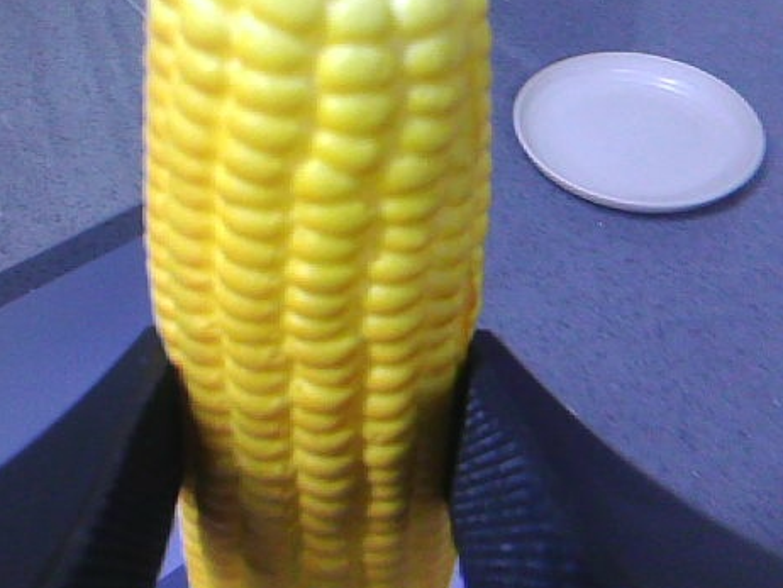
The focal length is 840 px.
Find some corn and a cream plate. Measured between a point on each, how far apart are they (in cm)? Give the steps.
Corn: at (319, 78), depth ~ 7.7 cm
Cream plate: at (633, 131), depth ~ 73.7 cm
Difference across the image ~ 27.4 cm
Depth difference = 73.7 - 7.7 = 66.0 cm
Straight-line distance = sqrt(difference across the image**2 + depth difference**2) = sqrt(27.4**2 + 66.0**2) = 71.5 cm
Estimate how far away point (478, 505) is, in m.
0.076
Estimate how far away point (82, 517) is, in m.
0.071
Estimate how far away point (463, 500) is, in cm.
7.6
